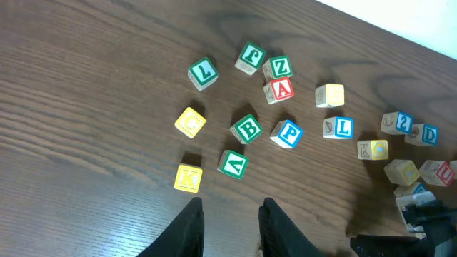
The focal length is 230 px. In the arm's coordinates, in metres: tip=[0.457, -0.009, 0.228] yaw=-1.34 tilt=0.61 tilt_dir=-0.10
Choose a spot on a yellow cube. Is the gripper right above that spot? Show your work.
Yellow cube: pixel (189, 123)
Going straight down, the gripper lands at: (193, 172)
Offset right in the image ≈ -0.006 m
Offset up in the image ≈ 0.061 m
Image right, in the arm's axes = (cos(yaw), sin(yaw)) = (cos(-1.34), sin(-1.34)) = (0.229, -0.973)
Image up, in the arm's axes = (-sin(yaw), cos(yaw)) = (0.973, 0.229)
Move = offset right × image right + offset up × image up = -0.006 × (0.229, -0.973) + 0.061 × (0.973, 0.229) = (0.058, 0.020) m
Goal = tip + move = (0.457, -0.009) + (0.058, 0.020) = (0.515, 0.011) m
Length of the move = √(0.058² + 0.020²) = 0.061 m
Lined up (within 0.02 m)? 0.061 ≥ 0.02, so no
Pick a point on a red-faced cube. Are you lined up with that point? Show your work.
Red-faced cube: pixel (278, 89)
Going straight down, the gripper lands at: (193, 172)
Offset right in the image ≈ 0.115 m
Offset up in the image ≈ 0.115 m
Image right, in the arm's axes = (cos(yaw), sin(yaw)) = (cos(-1.34), sin(-1.34)) = (0.229, -0.973)
Image up, in the arm's axes = (-sin(yaw), cos(yaw)) = (0.973, 0.229)
Move = offset right × image right + offset up × image up = 0.115 × (0.229, -0.973) + 0.115 × (0.973, 0.229) = (0.138, -0.086) m
Goal = tip + move = (0.457, -0.009) + (0.138, -0.086) = (0.595, -0.095) m
Length of the move = √(0.138² + (-0.086)²) = 0.163 m
Lined up (within 0.02 m)? 0.163 ≥ 0.02, so no
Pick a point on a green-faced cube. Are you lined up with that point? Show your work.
Green-faced cube: pixel (202, 72)
Going straight down, the gripper lands at: (193, 172)
Offset right in the image ≈ 0.008 m
Offset up in the image ≈ 0.130 m
Image right, in the arm's axes = (cos(yaw), sin(yaw)) = (cos(-1.34), sin(-1.34)) = (0.229, -0.973)
Image up, in the arm's axes = (-sin(yaw), cos(yaw)) = (0.973, 0.229)
Move = offset right × image right + offset up × image up = 0.008 × (0.229, -0.973) + 0.130 × (0.973, 0.229) = (0.128, 0.022) m
Goal = tip + move = (0.457, -0.009) + (0.128, 0.022) = (0.585, 0.013) m
Length of the move = √(0.128² + 0.022²) = 0.130 m
Lined up (within 0.02 m)? 0.130 ≥ 0.02, so no
